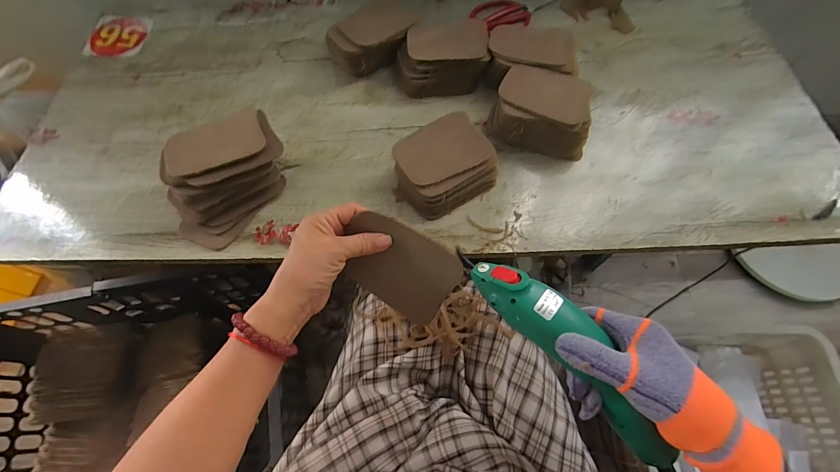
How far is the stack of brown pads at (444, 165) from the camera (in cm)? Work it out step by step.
Edge pixels: (398, 193), (490, 141)
True span ≈ 14.4 cm
Span in pixels = sqrt((490 - 398)^2 + (193 - 141)^2) = 106 px
Focal length ≈ 370 px
Depth = focal length * true span / span in pixels = 370 * 14.4 / 106 = 50.3 cm
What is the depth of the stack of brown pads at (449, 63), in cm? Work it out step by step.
Edge pixels: (397, 58), (490, 58)
True span ≈ 14.9 cm
Span in pixels = 490 - 397 = 93 px
Depth = focal length * true span / span in pixels = 370 * 14.9 / 93 = 59.3 cm
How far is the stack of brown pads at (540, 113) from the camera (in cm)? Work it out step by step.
Edge pixels: (496, 98), (591, 124)
True span ≈ 14.2 cm
Span in pixels = sqrt((591 - 496)^2 + (124 - 98)^2) = 98 px
Depth = focal length * true span / span in pixels = 370 * 14.2 / 98 = 53.6 cm
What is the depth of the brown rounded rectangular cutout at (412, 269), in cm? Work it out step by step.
Edge pixels: (345, 226), (446, 298)
True span ≈ 12.0 cm
Span in pixels = sqrt((446 - 345)^2 + (298 - 226)^2) = 124 px
Depth = focal length * true span / span in pixels = 370 * 12.0 / 124 = 35.8 cm
